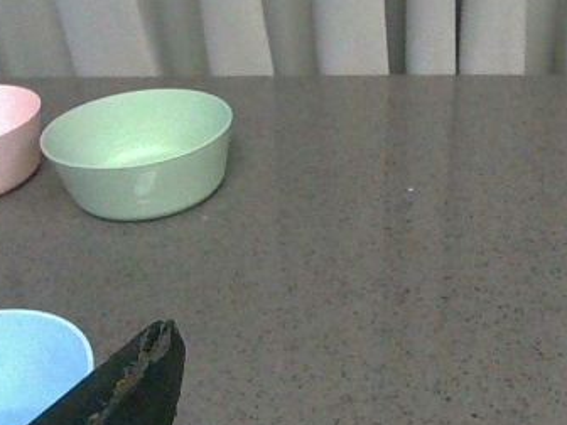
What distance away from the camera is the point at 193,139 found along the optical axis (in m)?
0.493

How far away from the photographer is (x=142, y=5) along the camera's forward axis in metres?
0.631

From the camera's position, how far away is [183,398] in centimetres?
30.3

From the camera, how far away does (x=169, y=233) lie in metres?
0.414

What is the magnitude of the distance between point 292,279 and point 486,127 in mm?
232

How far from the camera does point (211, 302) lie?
0.356 metres

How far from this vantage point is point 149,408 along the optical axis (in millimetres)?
92

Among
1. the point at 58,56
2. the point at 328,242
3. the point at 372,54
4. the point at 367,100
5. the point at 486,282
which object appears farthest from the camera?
the point at 58,56

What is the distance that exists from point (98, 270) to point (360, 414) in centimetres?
17.7

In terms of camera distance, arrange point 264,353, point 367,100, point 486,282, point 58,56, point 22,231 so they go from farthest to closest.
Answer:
point 58,56 → point 367,100 → point 22,231 → point 486,282 → point 264,353

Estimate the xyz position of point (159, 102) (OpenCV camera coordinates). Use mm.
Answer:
(-87, -80, 497)

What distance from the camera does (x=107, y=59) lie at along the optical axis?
657 mm

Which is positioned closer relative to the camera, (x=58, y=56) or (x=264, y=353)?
(x=264, y=353)

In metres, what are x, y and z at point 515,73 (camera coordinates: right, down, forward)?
(0.218, -0.131, 0.605)

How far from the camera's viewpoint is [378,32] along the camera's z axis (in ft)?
1.979

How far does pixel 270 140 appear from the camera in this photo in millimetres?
513

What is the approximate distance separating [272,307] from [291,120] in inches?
9.08

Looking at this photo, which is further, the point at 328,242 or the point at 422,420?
the point at 328,242

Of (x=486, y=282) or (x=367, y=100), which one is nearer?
(x=486, y=282)

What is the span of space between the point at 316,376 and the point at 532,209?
0.187 metres

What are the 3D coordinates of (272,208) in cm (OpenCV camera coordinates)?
(-0.6, -0.3, 43.0)

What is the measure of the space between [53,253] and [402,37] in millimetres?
370

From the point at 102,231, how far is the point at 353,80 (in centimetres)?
28.4
